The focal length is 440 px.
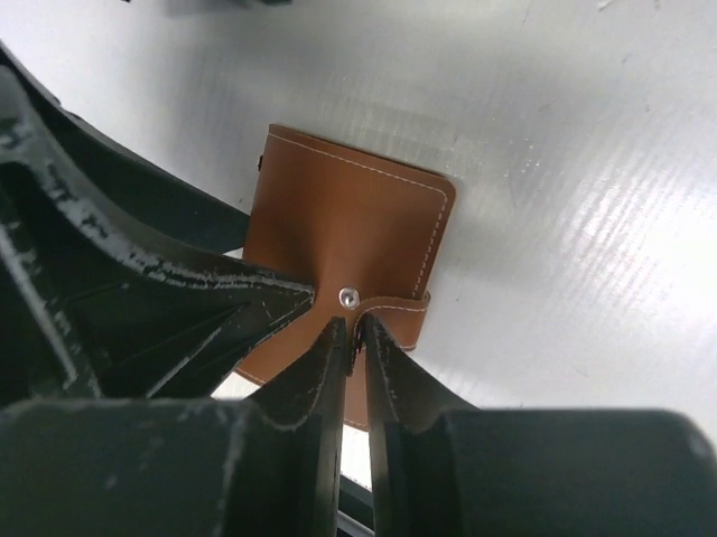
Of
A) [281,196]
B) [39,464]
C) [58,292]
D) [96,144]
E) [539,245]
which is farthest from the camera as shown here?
[281,196]

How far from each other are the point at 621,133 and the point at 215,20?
6.20 inches

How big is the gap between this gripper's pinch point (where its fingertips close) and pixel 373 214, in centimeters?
4.2

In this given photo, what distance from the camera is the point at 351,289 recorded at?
0.178 meters

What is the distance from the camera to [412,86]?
0.158 meters

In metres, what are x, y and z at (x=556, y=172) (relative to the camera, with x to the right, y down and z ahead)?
(0.066, -0.030, 0.148)

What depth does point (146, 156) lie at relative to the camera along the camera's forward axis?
0.205 m

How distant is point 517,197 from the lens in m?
0.154

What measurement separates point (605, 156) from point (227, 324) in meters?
0.131

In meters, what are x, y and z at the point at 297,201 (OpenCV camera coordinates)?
(-0.025, -0.025, 0.179)

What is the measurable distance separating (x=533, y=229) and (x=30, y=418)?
0.150m

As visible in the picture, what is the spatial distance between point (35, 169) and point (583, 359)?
16.6cm

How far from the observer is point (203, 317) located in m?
0.129

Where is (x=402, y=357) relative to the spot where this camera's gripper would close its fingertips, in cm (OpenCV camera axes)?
(1.2, 0.5, -4.4)

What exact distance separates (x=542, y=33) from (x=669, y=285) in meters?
0.091

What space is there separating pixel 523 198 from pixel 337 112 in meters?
0.076

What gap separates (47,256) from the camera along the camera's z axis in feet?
0.270

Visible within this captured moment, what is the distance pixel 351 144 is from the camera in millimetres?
171

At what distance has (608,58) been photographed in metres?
0.136

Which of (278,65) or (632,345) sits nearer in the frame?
(632,345)

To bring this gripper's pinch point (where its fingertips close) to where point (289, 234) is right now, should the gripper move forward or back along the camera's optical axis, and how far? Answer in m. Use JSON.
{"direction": "forward", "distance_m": 0.034}

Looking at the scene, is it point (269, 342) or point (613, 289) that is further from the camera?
point (269, 342)

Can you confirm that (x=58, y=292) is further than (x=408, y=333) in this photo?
No

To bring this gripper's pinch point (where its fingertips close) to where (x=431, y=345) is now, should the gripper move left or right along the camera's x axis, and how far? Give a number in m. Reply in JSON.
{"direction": "right", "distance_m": 0.030}

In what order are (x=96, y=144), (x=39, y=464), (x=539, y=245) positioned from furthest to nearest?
(x=539, y=245) → (x=96, y=144) → (x=39, y=464)

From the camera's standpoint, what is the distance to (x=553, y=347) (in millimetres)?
161

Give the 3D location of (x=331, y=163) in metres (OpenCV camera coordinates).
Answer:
(-0.011, -0.039, 0.170)
